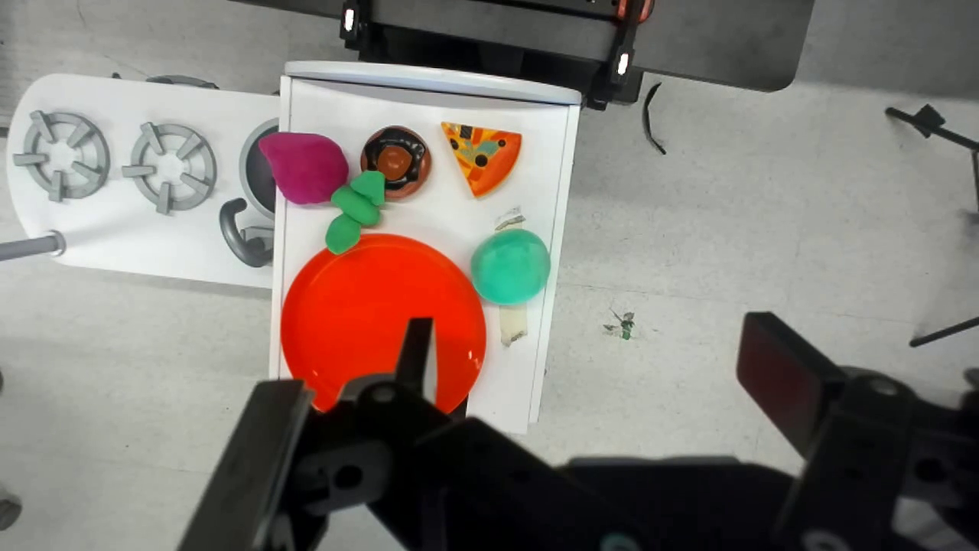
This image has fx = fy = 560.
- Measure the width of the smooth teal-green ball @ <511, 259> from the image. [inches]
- I'd estimate 2.6 inches.
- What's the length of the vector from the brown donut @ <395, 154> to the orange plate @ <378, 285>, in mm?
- They're about 121 millimeters apart.
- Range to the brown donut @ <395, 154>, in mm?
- Roughly 467 millimeters.
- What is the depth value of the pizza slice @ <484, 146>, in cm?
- It's 47.1 centimeters away.
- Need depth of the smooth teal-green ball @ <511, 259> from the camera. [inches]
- The smooth teal-green ball @ <511, 259> sits about 17.6 inches away.
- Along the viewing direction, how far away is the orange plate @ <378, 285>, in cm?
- It's roughly 51.0 centimeters from the lens.
